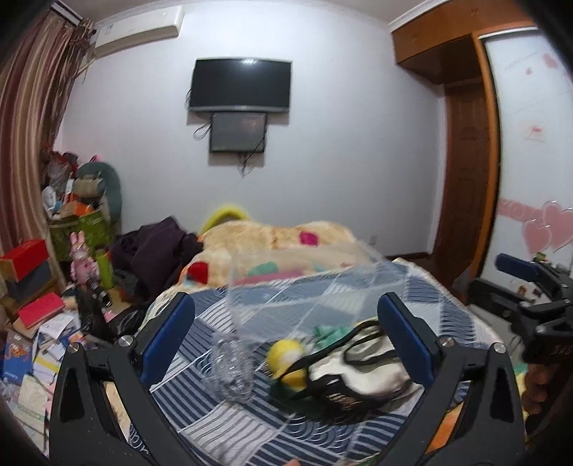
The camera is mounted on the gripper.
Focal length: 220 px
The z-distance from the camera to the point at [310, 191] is 171.9 centimeters.
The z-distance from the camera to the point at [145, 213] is 146.6 centimeters.
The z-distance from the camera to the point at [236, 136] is 140.4 centimeters.
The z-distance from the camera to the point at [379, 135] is 169.8 centimeters.
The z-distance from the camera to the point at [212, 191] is 155.3 centimeters.
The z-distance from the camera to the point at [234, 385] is 19.1 centimeters.
